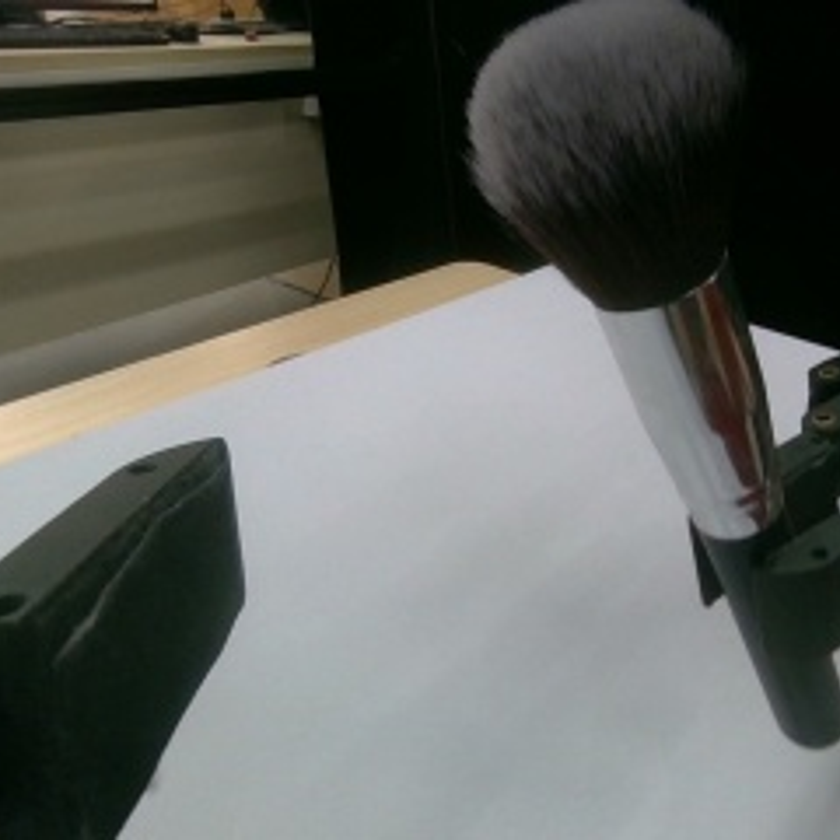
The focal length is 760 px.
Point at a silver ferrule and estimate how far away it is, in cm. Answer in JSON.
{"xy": [680, 341], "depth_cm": 11.0}
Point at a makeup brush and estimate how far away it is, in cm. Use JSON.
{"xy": [603, 106], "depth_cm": 8.7}
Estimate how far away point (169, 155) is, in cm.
150.3
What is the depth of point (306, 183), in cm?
178.3
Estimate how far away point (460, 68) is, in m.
1.35
